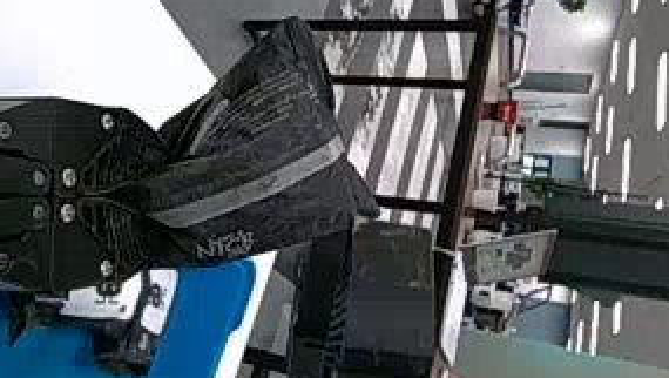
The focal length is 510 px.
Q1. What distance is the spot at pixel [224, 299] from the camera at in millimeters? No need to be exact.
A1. 574 mm.

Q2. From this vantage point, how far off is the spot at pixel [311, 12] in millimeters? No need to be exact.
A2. 2517 mm.

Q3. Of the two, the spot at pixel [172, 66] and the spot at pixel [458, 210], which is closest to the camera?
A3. The spot at pixel [172, 66].

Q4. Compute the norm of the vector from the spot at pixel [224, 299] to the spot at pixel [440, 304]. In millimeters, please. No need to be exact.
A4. 773 mm.

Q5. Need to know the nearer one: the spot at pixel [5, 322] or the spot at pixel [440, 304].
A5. The spot at pixel [5, 322].

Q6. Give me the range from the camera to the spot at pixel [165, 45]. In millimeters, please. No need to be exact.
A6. 522 mm.

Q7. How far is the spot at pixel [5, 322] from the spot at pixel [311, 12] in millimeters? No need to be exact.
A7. 2347 mm.

